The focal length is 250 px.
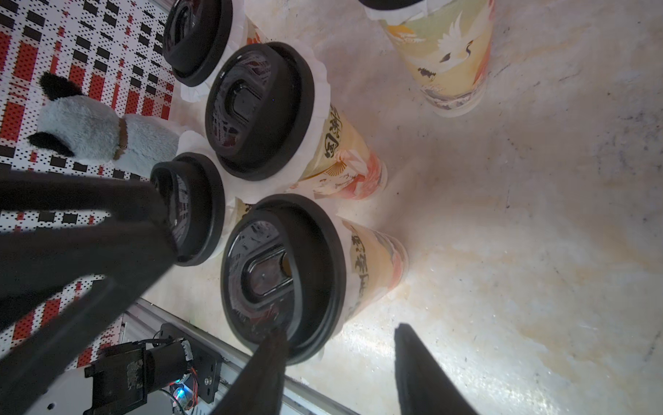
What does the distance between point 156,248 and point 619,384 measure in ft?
1.030

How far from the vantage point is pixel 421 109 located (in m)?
0.292

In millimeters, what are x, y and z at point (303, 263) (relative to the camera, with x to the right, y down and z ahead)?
(-13, 24, 113)

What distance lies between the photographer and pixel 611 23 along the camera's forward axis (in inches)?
8.23

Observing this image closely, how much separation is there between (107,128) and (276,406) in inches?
21.93

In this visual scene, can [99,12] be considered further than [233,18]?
Yes

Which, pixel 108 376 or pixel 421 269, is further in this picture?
pixel 108 376

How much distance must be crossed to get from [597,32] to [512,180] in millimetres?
139

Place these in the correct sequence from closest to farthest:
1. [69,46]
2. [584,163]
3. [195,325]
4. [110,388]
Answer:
[584,163] < [110,388] < [195,325] < [69,46]

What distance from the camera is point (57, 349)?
66mm

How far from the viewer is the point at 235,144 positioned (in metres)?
0.157

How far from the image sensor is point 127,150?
0.469 meters

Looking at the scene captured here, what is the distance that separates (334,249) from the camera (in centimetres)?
12.4

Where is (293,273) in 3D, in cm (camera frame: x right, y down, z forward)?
(-1.7, 2.8, 11.2)

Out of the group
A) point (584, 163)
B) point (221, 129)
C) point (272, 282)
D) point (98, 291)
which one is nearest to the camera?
point (98, 291)

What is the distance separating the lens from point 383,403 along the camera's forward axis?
270 mm

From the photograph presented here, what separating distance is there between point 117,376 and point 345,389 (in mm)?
315

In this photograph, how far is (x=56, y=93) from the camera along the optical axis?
0.415 m

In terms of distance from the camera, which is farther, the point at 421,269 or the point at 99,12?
the point at 99,12

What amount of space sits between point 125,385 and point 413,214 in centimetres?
44.7

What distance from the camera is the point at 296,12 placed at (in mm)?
437

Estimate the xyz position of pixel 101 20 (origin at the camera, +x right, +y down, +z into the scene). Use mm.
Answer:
(-543, -410, 590)

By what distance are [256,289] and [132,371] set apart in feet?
1.247
